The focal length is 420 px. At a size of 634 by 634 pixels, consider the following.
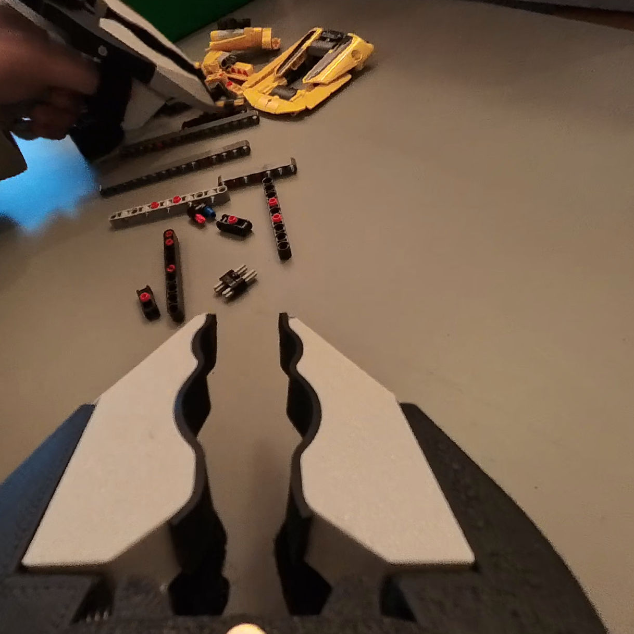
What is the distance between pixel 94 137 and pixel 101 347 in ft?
0.69

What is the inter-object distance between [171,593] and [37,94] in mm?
335

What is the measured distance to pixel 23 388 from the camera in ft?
0.69

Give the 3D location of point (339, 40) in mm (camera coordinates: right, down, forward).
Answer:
(11, -213, 364)

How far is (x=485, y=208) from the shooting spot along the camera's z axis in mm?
254

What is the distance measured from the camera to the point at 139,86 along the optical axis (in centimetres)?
31.5

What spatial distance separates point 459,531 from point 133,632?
2.00 inches

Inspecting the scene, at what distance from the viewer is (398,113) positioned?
324 millimetres

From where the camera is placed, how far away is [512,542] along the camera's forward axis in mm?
68

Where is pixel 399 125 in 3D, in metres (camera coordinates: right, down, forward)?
(0.050, -0.127, 0.316)

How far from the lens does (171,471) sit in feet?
0.23

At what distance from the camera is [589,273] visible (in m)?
0.22

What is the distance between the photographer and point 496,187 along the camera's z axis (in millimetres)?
263

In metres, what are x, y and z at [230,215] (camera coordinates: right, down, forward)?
(-0.057, -0.061, 0.264)

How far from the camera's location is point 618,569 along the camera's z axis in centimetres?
14.2
